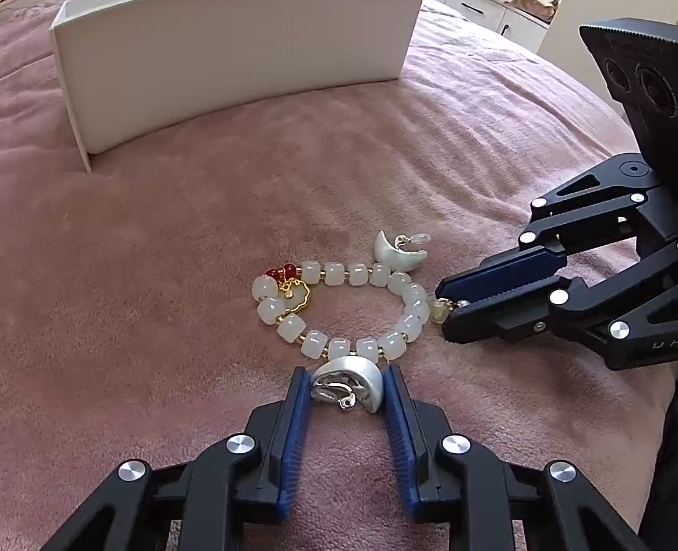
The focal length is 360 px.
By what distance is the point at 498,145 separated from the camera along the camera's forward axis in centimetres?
25.6

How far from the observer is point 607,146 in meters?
0.348

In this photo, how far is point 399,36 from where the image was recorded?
0.261 meters

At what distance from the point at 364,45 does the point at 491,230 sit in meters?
0.187

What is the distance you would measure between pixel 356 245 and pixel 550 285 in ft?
0.289

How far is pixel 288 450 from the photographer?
3.13 inches

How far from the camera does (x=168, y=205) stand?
6.35 inches

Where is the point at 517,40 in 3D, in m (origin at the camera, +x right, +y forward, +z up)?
(0.809, 1.228, 1.087)

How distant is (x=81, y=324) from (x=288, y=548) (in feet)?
0.370

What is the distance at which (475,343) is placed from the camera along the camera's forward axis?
133mm

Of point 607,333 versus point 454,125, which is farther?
point 454,125

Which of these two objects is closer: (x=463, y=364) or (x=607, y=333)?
(x=607, y=333)

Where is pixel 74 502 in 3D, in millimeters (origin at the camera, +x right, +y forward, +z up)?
(-84, 72, -70)

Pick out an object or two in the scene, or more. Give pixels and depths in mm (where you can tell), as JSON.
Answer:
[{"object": "white bead bracelet", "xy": [396, 290]}, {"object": "silver half-moon earring", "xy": [353, 380], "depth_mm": 115}, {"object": "white open box", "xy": [233, 57], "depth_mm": 197}]

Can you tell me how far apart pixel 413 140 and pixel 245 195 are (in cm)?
12.7

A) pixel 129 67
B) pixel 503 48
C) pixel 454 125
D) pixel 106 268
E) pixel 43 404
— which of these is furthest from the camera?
pixel 503 48

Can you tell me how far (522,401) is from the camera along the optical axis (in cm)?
11.4

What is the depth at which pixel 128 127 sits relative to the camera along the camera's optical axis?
189mm
